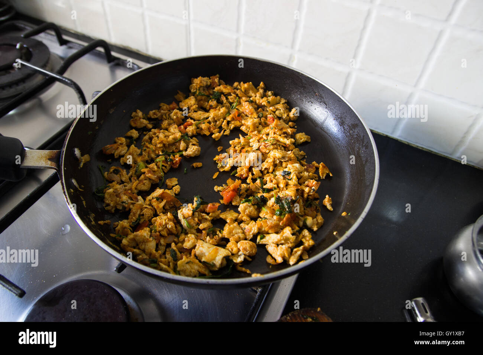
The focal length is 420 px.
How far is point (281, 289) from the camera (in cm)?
38.6
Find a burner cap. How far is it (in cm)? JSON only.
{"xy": [85, 303], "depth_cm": 35.2}
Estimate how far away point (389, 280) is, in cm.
41.2
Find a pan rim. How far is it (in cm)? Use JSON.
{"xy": [223, 281], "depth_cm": 33.0}
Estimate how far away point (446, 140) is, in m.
0.51
